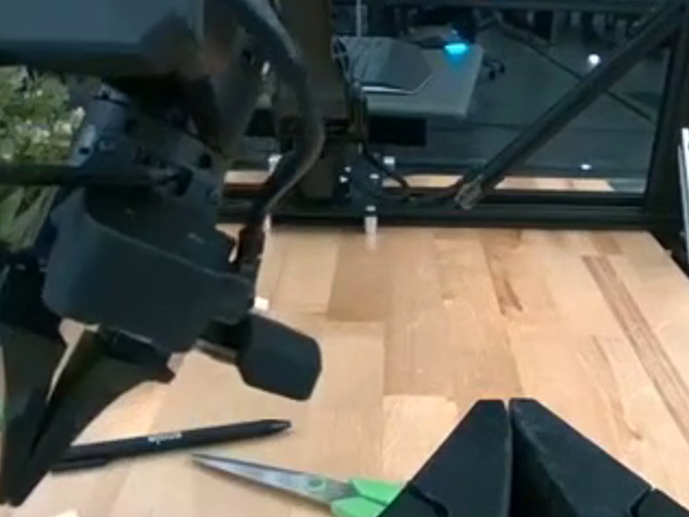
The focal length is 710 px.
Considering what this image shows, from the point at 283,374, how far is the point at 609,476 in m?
0.235

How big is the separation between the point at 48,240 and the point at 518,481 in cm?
22.5

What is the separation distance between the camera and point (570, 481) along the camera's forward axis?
0.235 ft

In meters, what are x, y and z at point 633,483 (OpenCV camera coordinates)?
(0.031, 0.024, 0.070)

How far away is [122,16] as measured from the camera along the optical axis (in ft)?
0.693

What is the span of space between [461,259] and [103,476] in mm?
377

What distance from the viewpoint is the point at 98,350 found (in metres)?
0.281

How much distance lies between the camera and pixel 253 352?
0.957 ft

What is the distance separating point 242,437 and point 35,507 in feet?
0.364

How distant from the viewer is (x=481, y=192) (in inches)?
28.57

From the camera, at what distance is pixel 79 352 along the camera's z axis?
29.2 cm

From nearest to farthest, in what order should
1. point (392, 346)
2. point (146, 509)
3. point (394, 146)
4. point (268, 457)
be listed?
point (146, 509), point (268, 457), point (392, 346), point (394, 146)

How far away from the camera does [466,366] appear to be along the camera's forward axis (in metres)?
0.491

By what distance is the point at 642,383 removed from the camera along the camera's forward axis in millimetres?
465

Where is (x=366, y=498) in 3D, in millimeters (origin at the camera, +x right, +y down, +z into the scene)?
(12, 126, 362)

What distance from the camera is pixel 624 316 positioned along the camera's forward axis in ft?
1.815

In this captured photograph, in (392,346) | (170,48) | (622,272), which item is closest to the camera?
(170,48)

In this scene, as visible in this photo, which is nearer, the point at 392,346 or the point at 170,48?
the point at 170,48

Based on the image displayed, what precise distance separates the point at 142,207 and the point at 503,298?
39.2 cm

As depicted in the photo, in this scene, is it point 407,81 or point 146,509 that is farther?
point 407,81

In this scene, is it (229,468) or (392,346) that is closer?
(229,468)

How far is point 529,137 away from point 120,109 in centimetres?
50.2

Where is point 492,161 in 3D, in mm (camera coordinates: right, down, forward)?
(152, -98, 713)
